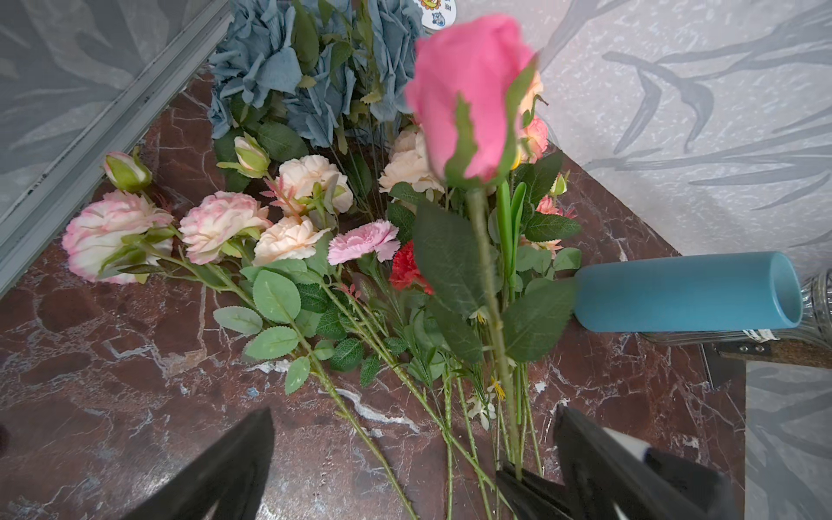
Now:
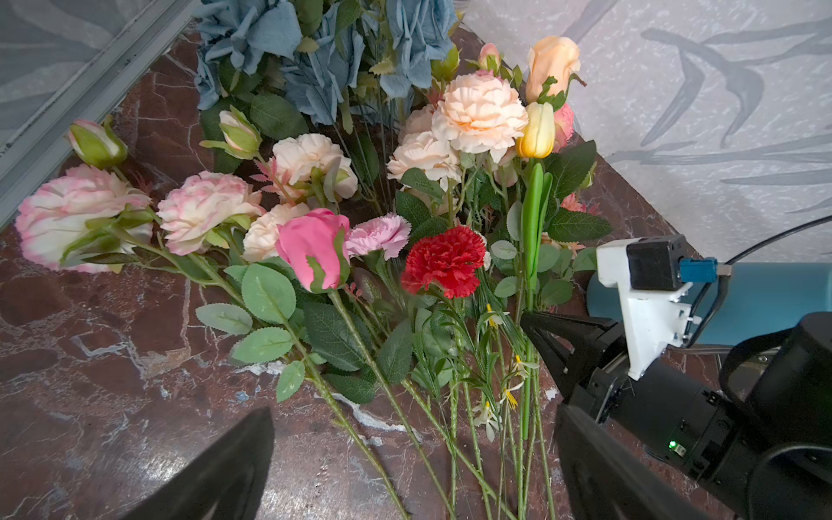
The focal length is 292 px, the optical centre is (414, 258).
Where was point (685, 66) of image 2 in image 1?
[644, 83]
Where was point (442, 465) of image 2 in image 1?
[439, 455]
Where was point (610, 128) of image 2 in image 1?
[585, 138]
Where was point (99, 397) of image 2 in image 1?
[126, 394]
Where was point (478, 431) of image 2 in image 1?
[472, 422]
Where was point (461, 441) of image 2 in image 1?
[457, 432]
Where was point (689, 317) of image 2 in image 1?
moved
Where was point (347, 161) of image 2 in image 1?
[344, 178]
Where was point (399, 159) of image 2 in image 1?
[389, 175]
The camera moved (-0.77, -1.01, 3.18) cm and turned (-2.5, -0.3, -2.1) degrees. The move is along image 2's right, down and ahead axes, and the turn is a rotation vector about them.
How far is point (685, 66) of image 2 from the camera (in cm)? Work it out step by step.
Same point in image 1: (644, 83)
Lens distortion: small, but non-square pixels can throw off triangulation
Depth by eye ≈ 36.6 cm
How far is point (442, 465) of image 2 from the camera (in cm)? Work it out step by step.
Same point in image 1: (439, 455)
Lens distortion: small, but non-square pixels can throw off triangulation
Depth by eye ≈ 32.1 cm
